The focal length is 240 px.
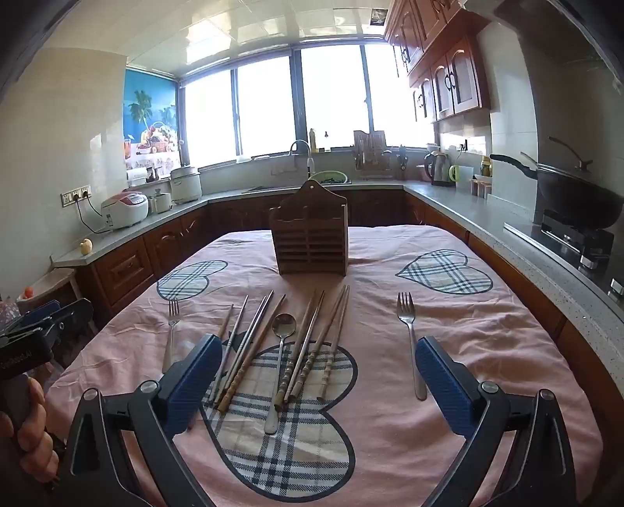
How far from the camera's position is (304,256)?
0.485 meters

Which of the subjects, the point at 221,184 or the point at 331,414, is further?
the point at 221,184

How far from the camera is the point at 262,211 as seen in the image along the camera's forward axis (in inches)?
65.39

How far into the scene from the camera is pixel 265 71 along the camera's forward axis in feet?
5.905

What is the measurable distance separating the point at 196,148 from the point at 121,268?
191.6 centimetres

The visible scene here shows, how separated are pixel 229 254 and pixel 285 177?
1613 millimetres

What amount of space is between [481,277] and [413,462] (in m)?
0.385

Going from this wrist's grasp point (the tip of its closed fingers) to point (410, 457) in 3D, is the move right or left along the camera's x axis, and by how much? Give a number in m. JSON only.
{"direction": "right", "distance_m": 0.081}

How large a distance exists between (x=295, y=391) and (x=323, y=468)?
0.310 feet

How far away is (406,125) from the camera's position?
73.96 inches

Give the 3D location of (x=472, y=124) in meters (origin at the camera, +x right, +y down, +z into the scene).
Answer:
(1.016, -0.938, 1.115)

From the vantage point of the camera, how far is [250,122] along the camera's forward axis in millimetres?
2064

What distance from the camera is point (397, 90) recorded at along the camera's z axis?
173.9cm

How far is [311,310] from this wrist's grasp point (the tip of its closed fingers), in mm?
250

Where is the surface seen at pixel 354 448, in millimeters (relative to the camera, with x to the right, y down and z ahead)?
(34, 163, 169)

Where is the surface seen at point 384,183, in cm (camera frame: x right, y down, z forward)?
(45.7, -56.7, 151.4)

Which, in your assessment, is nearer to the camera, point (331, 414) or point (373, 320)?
point (331, 414)

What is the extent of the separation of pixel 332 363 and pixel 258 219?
1559mm

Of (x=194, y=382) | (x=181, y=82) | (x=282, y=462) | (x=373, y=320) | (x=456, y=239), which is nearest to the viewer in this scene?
(x=194, y=382)

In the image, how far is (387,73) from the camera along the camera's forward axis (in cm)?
167.6

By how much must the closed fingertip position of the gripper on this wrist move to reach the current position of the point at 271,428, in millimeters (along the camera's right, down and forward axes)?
(-46, 122, 65)

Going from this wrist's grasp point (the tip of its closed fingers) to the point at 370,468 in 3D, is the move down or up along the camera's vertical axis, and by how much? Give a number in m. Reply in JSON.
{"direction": "down", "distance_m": 0.135}

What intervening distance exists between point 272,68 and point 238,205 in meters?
1.570

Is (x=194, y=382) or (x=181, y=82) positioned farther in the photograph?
(x=181, y=82)

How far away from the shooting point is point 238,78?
1846mm

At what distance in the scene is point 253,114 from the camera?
2.025 meters

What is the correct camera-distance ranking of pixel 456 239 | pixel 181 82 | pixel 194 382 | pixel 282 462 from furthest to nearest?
pixel 181 82, pixel 456 239, pixel 282 462, pixel 194 382
